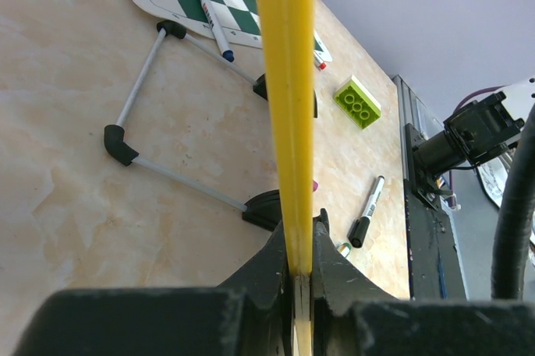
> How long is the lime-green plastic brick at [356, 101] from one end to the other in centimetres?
6.8
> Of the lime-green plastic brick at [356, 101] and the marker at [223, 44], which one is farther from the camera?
lime-green plastic brick
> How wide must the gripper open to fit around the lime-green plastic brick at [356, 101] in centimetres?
4.1
